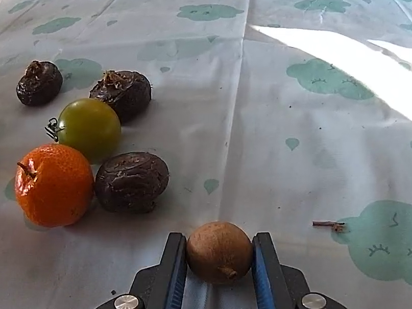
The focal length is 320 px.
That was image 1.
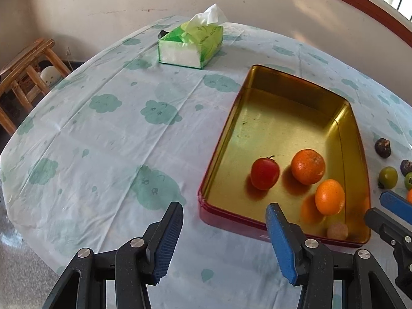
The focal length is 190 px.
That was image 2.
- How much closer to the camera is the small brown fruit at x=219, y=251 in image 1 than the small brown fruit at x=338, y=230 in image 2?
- 59 mm
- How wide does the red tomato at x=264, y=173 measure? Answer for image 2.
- 30 mm
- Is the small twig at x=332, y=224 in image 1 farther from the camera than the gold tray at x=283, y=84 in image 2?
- no
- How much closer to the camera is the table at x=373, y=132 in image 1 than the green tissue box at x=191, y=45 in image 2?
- 127 mm
